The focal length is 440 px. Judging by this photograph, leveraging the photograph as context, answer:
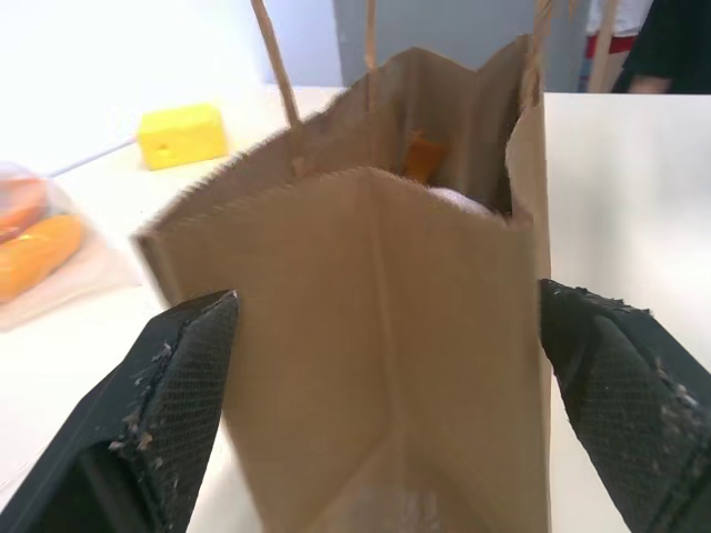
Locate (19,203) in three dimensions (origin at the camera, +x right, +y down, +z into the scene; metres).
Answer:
(-0.292, -0.057, 0.378)

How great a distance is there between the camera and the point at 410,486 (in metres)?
0.153

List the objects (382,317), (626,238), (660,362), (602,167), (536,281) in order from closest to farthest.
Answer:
(660,362), (536,281), (382,317), (626,238), (602,167)

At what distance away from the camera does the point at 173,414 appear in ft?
0.213

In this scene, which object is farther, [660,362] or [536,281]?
[536,281]

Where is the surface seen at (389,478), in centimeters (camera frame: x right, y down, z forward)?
(1.3, 7.5, 15.7)

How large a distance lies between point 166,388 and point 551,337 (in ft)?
0.238

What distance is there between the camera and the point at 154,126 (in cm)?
53.3

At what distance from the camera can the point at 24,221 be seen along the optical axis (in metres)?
0.363

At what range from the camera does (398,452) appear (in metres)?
0.161

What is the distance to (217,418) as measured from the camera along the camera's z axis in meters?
0.084

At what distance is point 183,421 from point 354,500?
4.16 inches

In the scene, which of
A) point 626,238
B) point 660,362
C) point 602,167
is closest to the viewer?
point 660,362

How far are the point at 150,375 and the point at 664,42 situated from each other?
3.729ft

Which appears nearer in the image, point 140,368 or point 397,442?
point 140,368

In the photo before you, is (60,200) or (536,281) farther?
(60,200)

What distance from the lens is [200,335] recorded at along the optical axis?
77 mm

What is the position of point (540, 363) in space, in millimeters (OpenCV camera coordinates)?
(40, 20, 93)

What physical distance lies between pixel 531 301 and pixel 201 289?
7.1 cm

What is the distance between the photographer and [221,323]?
0.090m

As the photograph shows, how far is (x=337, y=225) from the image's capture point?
122 mm

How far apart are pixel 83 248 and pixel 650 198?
501 mm
